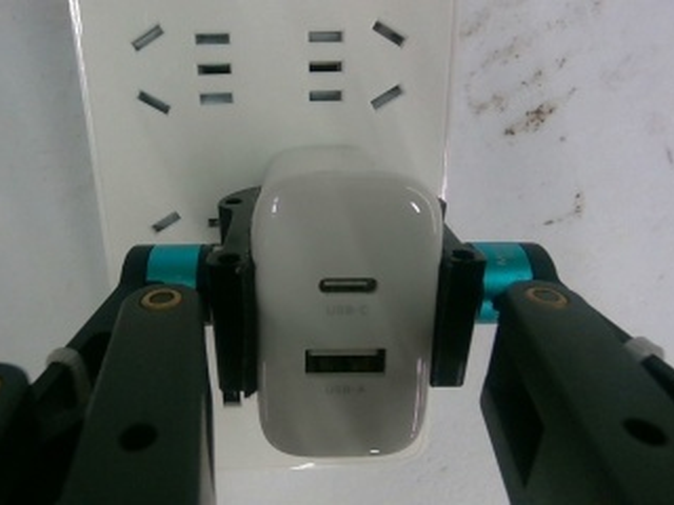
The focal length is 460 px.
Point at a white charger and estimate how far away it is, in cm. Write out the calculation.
Pixel: (348, 215)
Edge pixels: (258, 301), (434, 301)
Span in the image = 434 - 258 = 176 px
Physical span ≈ 3.2 cm
Distance = focal length * physical span / span in the image = 460 * 3.2 / 176 = 8.4 cm
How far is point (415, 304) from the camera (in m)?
0.083
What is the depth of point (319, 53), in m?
0.103
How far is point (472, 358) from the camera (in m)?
0.162
